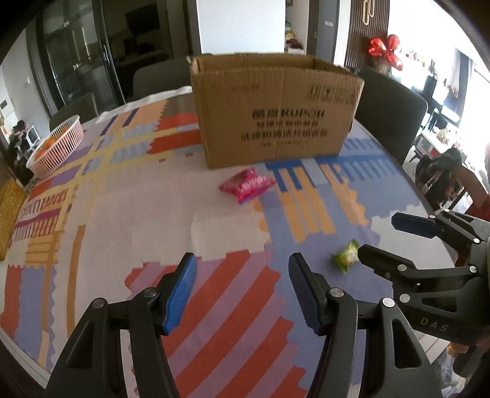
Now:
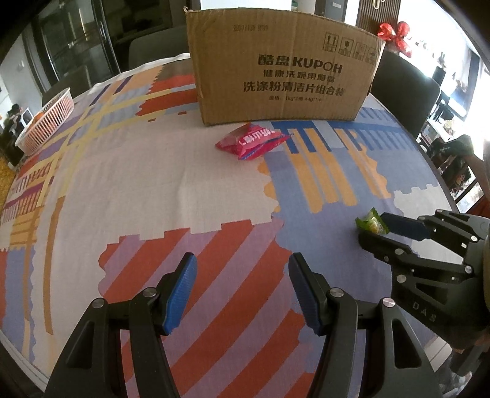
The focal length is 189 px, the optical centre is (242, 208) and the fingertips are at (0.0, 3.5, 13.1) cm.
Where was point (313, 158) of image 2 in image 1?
[299, 195]
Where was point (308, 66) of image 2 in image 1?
[295, 115]
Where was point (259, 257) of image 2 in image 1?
[254, 278]
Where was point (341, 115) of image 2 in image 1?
[327, 151]
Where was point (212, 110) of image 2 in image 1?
[215, 156]
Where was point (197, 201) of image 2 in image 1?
[206, 234]
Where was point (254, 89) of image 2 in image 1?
[250, 139]
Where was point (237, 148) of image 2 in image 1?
[236, 192]
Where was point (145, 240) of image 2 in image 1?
[164, 265]
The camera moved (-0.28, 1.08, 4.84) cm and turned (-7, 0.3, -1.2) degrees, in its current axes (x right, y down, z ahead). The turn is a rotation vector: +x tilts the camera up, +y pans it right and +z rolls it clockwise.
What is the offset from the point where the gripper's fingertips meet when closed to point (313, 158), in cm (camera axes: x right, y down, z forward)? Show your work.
Same point in image 1: (299, 195)
Lens distortion: too large to triangulate
Depth ≈ 19.7 cm
Right of the camera ≈ 8.0 cm
Down from the camera ≈ -5.6 cm
Offset = (right, down, depth) − fingertips = (8.0, -5.6, 19.7) − (0.0, 3.5, 13.1) = (8.0, -9.1, 6.6) cm
If I closed now, would that point be between the fingertips? no
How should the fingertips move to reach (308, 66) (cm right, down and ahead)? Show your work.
Same point in image 1: (295, 115)
Lens distortion: too large to triangulate
Depth ≈ 15.6 cm
Right of the camera ≈ 7.3 cm
Down from the camera ≈ -15.8 cm
Offset = (right, down, depth) − fingertips = (7.3, -15.8, 15.6) − (0.0, 3.5, 13.1) = (7.3, -19.3, 2.5) cm
If I closed now, would that point be between the fingertips? no
